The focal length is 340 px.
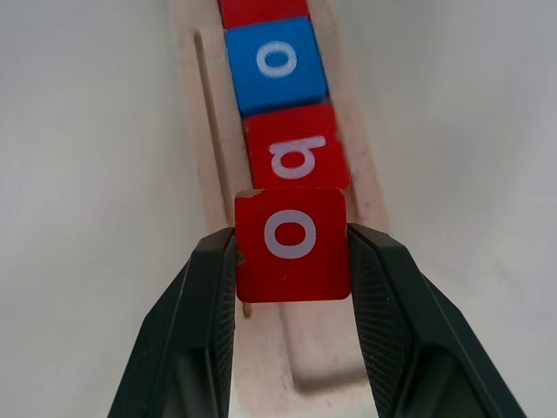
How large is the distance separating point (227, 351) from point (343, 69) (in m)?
0.109

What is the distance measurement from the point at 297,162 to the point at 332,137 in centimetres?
1.5

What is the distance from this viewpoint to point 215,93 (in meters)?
0.129

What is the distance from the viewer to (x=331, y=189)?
0.322 ft

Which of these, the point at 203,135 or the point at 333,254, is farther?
the point at 203,135

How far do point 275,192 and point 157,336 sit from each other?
0.050 m

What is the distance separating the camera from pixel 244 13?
12.5 centimetres

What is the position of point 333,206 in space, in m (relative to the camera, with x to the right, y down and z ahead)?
(0.017, 0.000, 0.095)

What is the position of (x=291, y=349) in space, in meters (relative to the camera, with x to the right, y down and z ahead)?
(0.006, 0.047, 0.114)

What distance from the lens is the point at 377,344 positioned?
2.95 inches

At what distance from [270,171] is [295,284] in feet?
0.131

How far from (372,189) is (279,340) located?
6.2 cm

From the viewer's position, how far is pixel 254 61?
0.121m

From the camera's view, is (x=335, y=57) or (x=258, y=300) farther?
(x=335, y=57)

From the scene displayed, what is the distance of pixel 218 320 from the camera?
0.063 m

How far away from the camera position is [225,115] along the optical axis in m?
0.127

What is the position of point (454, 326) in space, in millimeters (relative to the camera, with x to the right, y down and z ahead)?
(33, 21, 62)

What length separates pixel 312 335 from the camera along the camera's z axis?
0.376 ft

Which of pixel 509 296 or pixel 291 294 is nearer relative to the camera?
pixel 291 294

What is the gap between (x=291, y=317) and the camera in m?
0.115

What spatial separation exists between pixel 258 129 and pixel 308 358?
0.079m
